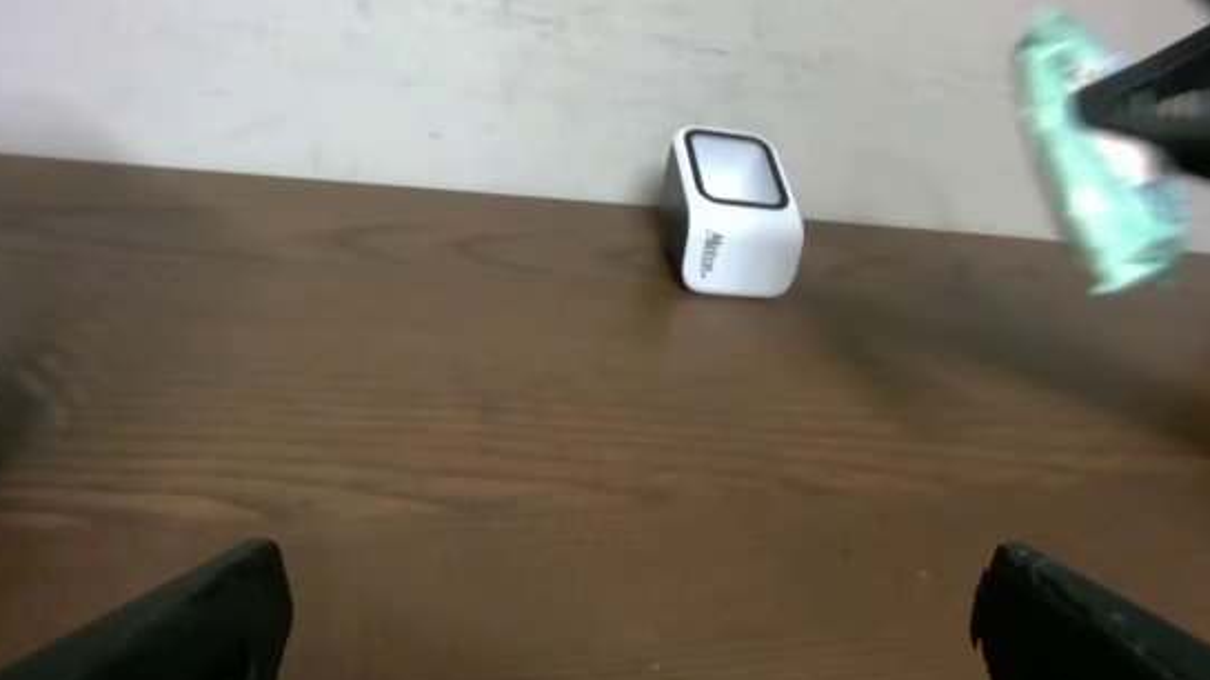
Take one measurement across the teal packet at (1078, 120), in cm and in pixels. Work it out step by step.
True span ≈ 12.0 cm
Opposite edges: (1033, 27), (1155, 279)
Apparent span = √((1155 − 1033)² + (279 − 27)²) = 280 px
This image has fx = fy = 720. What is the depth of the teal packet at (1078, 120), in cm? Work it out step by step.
Depth = focal length × true span ÷ apparent span = 720 × 12.0 ÷ 280 = 30.9 cm
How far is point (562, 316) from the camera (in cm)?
46.7
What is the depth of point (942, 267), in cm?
66.1
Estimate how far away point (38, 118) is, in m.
0.499
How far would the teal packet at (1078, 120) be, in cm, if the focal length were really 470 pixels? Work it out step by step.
Depth = focal length × true span ÷ apparent span = 470 × 12.0 ÷ 280 = 20.1 cm
